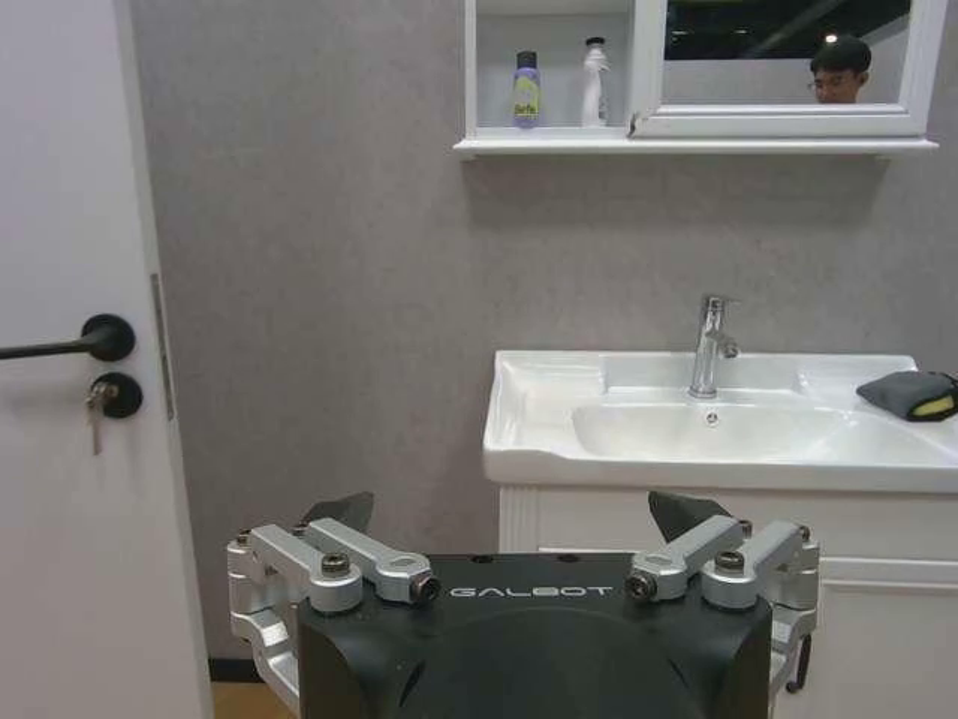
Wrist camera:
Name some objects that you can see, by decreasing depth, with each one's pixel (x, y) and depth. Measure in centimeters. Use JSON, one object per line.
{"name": "silver faucet", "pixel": [713, 342], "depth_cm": 105.9}
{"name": "white sink", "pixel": [577, 418], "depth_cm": 103.9}
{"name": "white bottle", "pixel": [595, 101], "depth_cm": 99.0}
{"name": "gray cloth", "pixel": [900, 393], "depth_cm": 98.0}
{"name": "white vanity cabinet", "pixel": [686, 75], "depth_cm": 97.1}
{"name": "purple bottle", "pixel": [526, 77], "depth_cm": 96.7}
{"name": "white vanity cabinet", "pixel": [885, 643], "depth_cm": 76.6}
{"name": "white door", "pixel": [99, 616], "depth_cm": 70.4}
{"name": "silver key", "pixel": [101, 393], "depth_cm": 62.6}
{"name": "black door handle", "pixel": [105, 337], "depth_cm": 61.1}

